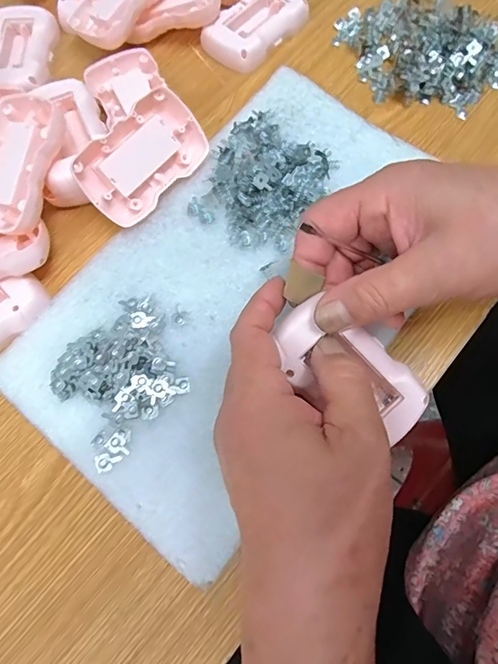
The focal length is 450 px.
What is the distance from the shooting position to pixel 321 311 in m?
0.21

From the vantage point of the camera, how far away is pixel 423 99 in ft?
1.11

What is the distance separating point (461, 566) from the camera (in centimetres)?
29.7

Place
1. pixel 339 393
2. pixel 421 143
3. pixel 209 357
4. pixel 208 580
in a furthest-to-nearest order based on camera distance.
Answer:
pixel 421 143 → pixel 209 357 → pixel 208 580 → pixel 339 393

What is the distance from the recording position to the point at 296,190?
29.6 cm

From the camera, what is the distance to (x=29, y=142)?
0.29 meters

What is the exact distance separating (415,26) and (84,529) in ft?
1.41

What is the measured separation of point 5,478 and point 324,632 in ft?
0.69

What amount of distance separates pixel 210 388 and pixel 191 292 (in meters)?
0.06

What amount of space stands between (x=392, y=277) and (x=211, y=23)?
0.942ft

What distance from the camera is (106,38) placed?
339 millimetres

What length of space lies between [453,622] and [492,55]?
1.327 feet

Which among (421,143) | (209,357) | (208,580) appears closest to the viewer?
(208,580)

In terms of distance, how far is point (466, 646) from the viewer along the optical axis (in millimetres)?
277

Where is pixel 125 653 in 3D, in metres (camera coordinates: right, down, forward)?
(-0.065, 0.171, 0.246)

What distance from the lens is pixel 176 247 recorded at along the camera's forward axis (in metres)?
0.30

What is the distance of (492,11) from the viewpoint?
0.36 meters

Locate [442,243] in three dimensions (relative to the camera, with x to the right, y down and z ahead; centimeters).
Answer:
(8.2, -3.8, 18.7)

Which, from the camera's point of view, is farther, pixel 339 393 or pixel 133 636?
pixel 133 636

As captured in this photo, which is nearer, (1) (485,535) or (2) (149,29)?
(1) (485,535)

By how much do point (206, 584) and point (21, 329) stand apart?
0.624 ft

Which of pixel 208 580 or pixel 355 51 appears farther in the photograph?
pixel 355 51

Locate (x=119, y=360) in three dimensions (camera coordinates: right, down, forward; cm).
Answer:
(-7.8, 1.7, 27.5)
